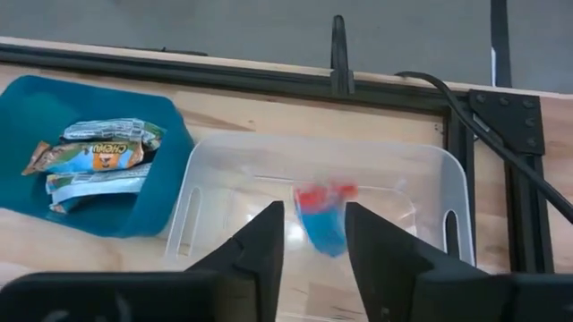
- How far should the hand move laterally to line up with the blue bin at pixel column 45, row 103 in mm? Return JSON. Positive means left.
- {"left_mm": 285}
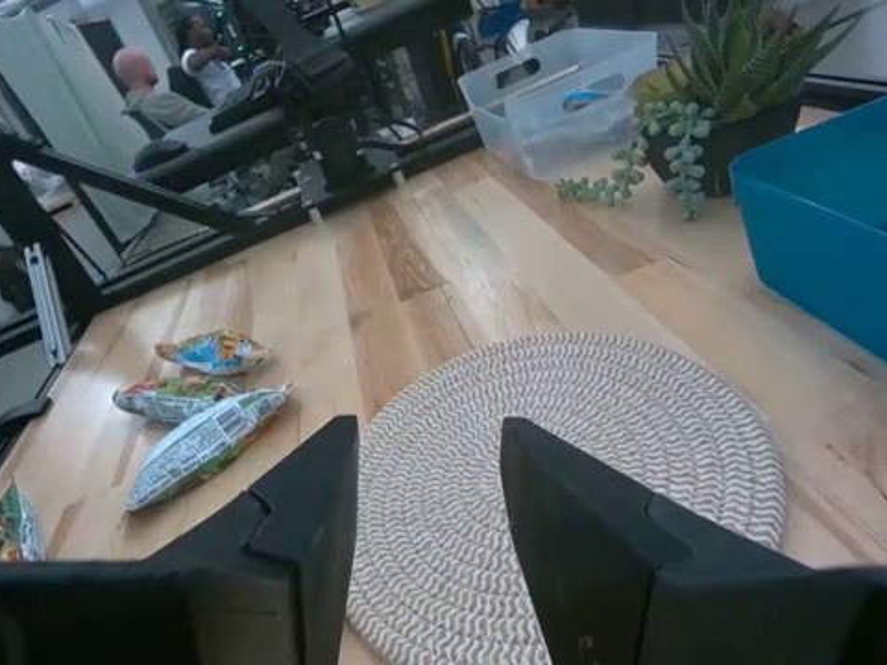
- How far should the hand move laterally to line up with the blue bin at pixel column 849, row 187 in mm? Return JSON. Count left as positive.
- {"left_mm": -247}
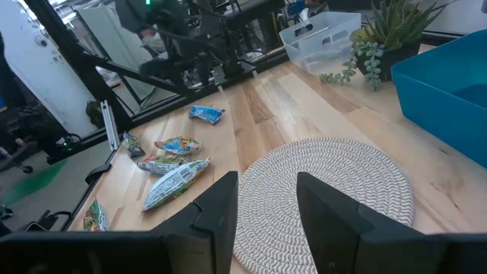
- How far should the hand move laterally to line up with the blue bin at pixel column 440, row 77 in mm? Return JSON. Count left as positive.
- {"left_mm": -247}
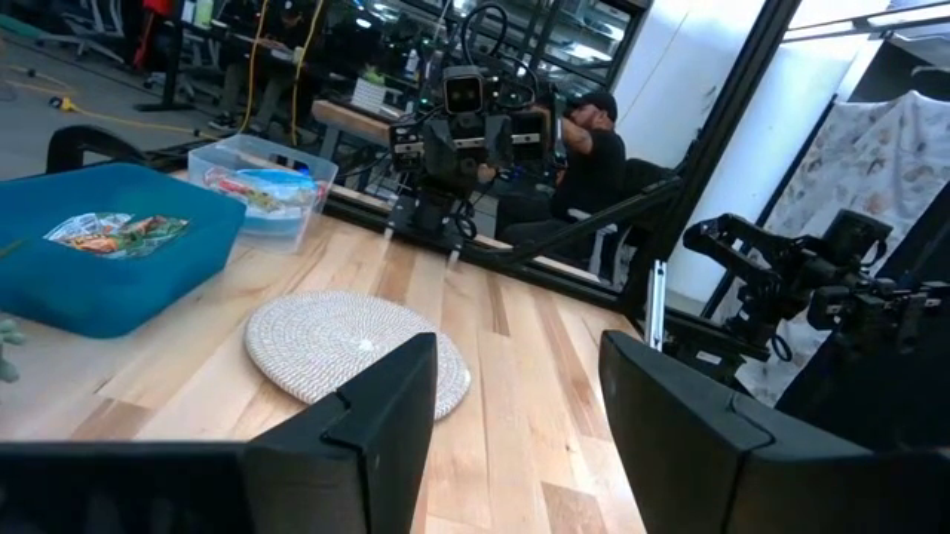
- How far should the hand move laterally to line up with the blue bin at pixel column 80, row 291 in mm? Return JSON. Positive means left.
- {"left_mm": 268}
